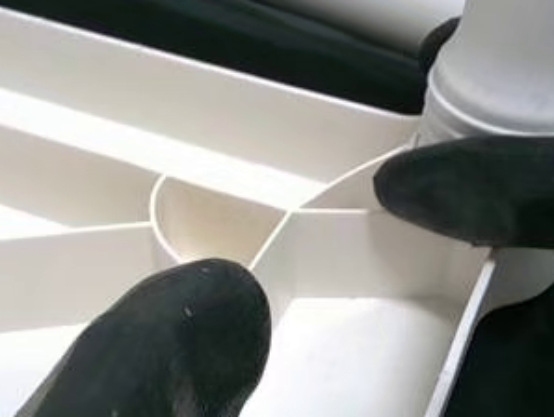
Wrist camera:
[request] Measure the spot at 80,149 to the spot at 58,80, straight line. In cm, please. Just the number.
[reply] 3.6
[request] the spot at 186,293 further from lens than the spot at 145,190
[reply] No.
[request] Which object has the greater depth, the spot at 203,220 or the spot at 58,80?
[reply] spot at 58,80
[request] At what distance from the camera does the spot at 123,403 appear (cm)? Just the number.
[reply] 6.6
[request] how far away is the spot at 80,149 from the camera in this shot
In cm, please. Just the number.
[reply] 22.0
[request] Need depth of the spot at 181,175 from the camera. In cm, please. Just the number.
[reply] 21.5
[request] Length of the straight line joining the spot at 186,293 and the spot at 181,175 (cm)? Just the number.
[reply] 13.0
